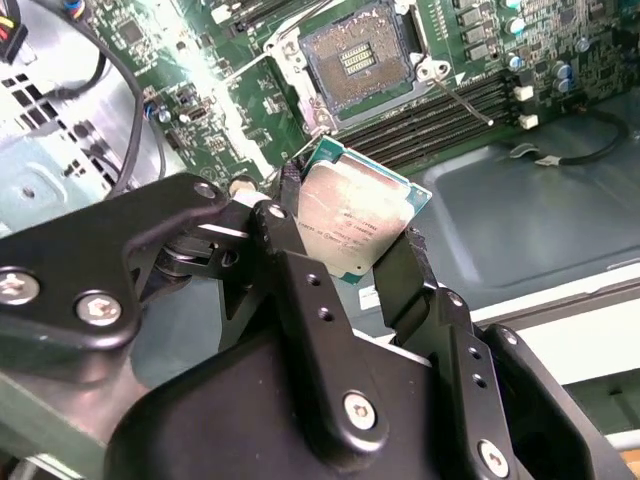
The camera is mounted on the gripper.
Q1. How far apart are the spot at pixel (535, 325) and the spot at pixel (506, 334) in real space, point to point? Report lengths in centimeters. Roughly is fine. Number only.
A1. 7

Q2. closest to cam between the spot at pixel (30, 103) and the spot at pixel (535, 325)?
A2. spot at pixel (535, 325)

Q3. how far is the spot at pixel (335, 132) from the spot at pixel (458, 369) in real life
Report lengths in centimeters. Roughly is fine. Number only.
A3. 21

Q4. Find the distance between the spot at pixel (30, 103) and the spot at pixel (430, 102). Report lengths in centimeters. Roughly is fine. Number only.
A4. 26

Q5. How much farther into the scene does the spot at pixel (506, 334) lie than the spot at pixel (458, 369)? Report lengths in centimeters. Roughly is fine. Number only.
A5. 3

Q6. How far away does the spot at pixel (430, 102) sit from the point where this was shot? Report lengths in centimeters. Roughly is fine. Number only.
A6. 26

